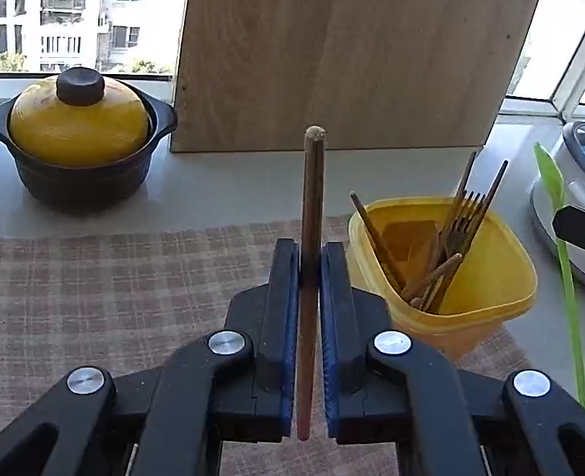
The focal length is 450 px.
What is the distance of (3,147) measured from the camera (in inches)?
17.82

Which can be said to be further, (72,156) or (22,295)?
(72,156)

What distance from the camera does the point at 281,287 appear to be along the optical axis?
0.101 m

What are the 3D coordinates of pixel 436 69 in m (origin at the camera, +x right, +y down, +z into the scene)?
(0.211, -0.239, 0.599)

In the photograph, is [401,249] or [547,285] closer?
[401,249]

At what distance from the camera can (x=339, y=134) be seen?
0.614 meters

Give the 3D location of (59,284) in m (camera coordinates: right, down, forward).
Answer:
(-0.206, 0.051, 0.367)

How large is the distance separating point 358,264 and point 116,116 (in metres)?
0.272

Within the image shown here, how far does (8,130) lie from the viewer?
1.199ft

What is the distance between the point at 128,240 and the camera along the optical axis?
0.425 m

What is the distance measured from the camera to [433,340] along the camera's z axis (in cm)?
28.6

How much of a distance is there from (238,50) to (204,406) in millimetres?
470

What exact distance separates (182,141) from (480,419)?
19.96 inches

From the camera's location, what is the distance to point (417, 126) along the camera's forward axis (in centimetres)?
66.1

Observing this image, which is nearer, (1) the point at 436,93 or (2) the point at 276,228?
(2) the point at 276,228

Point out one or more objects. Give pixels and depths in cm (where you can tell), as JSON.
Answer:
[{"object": "brown wooden chopstick", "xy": [311, 204]}, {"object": "yellow utensil tub", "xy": [479, 271], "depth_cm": 37.8}, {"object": "yellow-lidded pot", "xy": [81, 136], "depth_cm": 37.6}]

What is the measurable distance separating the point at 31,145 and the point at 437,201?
1.186 feet

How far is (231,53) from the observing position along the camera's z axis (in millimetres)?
472
